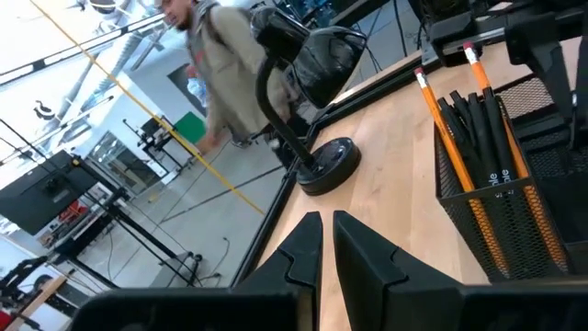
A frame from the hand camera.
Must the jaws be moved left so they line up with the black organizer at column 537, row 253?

No.

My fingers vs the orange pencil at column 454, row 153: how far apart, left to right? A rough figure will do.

4 inches to the right.

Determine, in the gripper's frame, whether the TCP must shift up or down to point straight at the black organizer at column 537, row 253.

Down.

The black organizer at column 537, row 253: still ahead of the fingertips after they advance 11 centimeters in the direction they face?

No.

